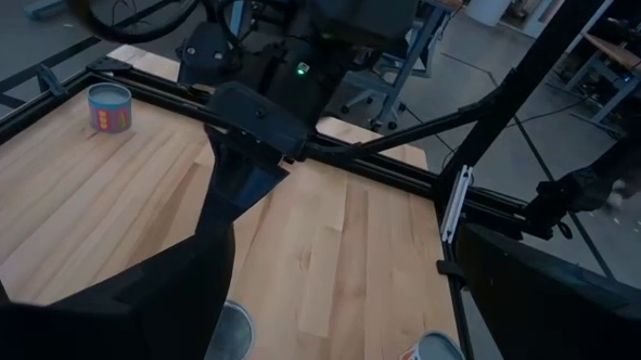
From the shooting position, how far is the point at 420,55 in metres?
2.532

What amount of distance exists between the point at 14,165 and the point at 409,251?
2.030 feet

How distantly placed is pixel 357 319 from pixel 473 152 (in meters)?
0.388

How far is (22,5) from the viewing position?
2.372 metres

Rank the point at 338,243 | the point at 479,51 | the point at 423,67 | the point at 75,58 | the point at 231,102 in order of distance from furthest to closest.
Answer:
the point at 479,51 > the point at 423,67 > the point at 75,58 > the point at 338,243 > the point at 231,102

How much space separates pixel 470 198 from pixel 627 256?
260.1 centimetres

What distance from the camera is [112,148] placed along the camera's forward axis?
0.570 m

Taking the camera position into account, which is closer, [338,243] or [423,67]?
[338,243]

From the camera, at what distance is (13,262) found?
39.8cm

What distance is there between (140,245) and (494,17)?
20.310ft

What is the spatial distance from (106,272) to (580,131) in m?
5.076

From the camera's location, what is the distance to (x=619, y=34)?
14.937 feet

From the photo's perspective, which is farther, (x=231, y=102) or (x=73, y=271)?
(x=73, y=271)

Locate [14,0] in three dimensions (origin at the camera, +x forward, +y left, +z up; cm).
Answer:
(238.6, 208.7, 122.5)

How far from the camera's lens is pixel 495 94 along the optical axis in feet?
1.955

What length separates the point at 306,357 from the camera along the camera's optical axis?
1.404 ft

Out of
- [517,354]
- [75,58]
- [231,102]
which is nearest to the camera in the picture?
[517,354]

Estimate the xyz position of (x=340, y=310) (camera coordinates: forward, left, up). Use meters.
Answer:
(0.490, -0.027, -0.183)

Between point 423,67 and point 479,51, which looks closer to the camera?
point 423,67

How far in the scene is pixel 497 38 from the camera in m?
5.425

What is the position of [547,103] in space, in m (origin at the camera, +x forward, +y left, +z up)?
(4.509, -2.937, 0.991)

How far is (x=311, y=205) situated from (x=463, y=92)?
11.790 ft

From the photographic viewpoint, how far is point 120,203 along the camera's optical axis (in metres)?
0.500
